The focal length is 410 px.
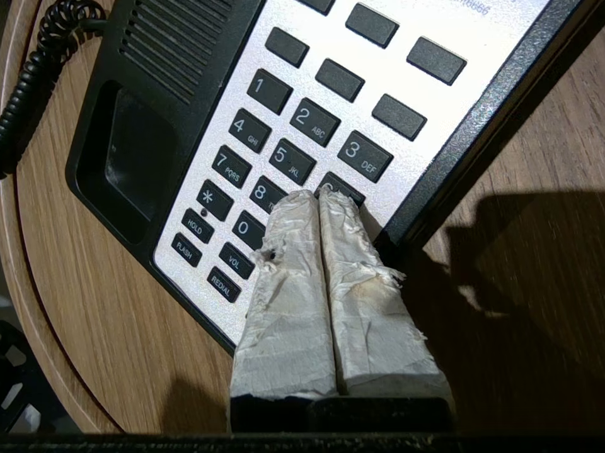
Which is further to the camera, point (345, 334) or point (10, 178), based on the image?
point (10, 178)

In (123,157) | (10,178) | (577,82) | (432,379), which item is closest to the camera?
(432,379)

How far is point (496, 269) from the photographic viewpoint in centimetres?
15.3

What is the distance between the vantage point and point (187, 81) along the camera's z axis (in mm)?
159

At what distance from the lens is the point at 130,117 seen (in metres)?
0.185

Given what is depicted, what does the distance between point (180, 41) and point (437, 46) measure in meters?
0.099

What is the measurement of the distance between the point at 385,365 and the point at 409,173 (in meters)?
0.068

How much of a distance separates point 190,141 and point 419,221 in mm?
94

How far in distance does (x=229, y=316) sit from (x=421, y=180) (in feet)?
0.297

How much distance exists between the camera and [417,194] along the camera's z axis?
0.124 m

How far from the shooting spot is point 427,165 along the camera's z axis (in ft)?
0.400

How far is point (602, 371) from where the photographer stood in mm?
141

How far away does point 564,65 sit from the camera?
5.50 inches

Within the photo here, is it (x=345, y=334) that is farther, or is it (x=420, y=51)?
(x=420, y=51)

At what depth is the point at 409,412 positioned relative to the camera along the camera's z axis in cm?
6.5

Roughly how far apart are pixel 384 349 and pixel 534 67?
85 millimetres

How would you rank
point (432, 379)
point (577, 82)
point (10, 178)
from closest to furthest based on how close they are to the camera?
1. point (432, 379)
2. point (577, 82)
3. point (10, 178)

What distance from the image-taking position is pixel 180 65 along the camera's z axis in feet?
0.525

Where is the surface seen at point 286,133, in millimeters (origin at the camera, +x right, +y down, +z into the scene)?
(-6, -32, 141)

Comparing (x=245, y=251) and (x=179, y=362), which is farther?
(x=179, y=362)

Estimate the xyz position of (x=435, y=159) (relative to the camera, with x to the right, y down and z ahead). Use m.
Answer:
(0.038, -0.020, 0.121)

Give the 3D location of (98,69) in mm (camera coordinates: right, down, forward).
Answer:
(-93, -72, 180)

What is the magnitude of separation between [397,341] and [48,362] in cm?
25.8
